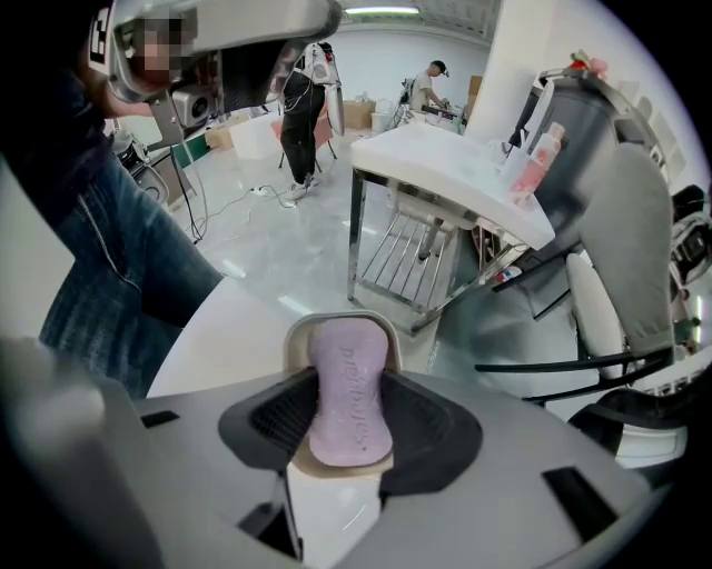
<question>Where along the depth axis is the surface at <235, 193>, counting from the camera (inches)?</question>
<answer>57.0 in</answer>
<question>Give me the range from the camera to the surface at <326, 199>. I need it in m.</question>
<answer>1.372 m</answer>
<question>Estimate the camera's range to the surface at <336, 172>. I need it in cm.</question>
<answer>161.1 cm</answer>
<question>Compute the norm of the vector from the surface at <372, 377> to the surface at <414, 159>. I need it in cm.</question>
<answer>37.8 cm</answer>
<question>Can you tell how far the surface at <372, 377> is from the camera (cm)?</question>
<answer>8.8 cm</answer>
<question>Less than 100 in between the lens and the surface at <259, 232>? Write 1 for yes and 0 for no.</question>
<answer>1</answer>
